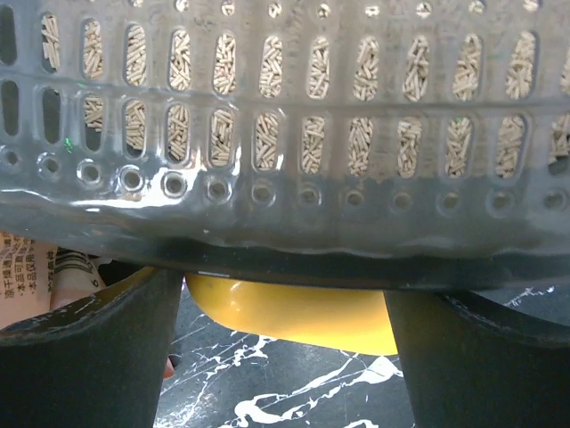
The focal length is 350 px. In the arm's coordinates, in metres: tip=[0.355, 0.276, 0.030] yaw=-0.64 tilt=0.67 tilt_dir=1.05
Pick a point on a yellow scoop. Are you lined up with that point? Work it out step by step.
Yellow scoop: at (294, 319)
Where the gripper would land if lowered vertically: (284, 263)
Gap right in the picture ≈ 0.005 m
Gap up in the picture ≈ -0.017 m
Picture right, in the arm's axes = (cos(yaw), sin(yaw)) = (cos(-0.64), sin(-0.64)) = (0.802, -0.597)
Picture up, in the arm's axes = (-sin(yaw), cos(yaw)) = (0.597, 0.802)
Move = gap right × picture right + gap up × picture up = 0.005 × (0.802, -0.597) + (-0.017) × (0.597, 0.802) = (-0.006, -0.017) m
New position = tip + move = (0.355, 0.276) + (-0.006, -0.017) = (0.349, 0.259) m
Length of the move = √((-0.006)² + (-0.017)²) = 0.018 m
Lined up (within 0.02 m)? 0.018 < 0.02, so yes
